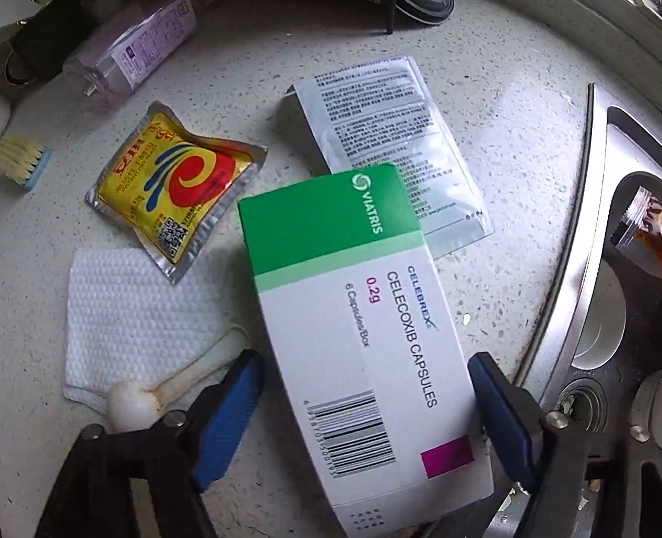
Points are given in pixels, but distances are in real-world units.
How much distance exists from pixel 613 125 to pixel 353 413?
23.7 centimetres

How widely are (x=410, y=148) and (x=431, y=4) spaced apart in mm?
115

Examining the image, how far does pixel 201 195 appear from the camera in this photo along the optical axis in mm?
123

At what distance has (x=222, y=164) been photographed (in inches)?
4.98

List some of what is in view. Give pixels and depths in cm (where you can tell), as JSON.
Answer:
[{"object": "grey printed packet", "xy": [394, 145], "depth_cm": 12.4}, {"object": "white tissue", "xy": [133, 318], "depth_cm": 11.7}, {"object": "yellow sachet", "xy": [175, 176], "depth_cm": 12.5}, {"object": "white spoon", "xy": [149, 394], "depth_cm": 10.8}, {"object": "clear bottle", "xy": [139, 38]}]

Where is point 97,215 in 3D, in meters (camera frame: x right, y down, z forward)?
(-0.122, -0.027, 0.131)

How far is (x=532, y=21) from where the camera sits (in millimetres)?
158

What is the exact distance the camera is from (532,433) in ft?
0.19

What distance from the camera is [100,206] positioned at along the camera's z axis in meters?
0.13

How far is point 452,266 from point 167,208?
119 millimetres

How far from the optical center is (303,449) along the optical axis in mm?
103

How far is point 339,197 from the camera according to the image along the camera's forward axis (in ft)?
0.30

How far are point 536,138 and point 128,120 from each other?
0.23 m

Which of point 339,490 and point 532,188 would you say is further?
point 532,188

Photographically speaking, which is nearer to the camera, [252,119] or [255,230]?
[255,230]

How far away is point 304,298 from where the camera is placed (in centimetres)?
8.6

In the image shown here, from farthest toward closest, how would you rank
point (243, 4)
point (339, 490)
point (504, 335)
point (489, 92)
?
point (243, 4) → point (489, 92) → point (504, 335) → point (339, 490)

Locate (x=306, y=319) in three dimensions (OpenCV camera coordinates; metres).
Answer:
(-0.007, 0.013, 0.085)
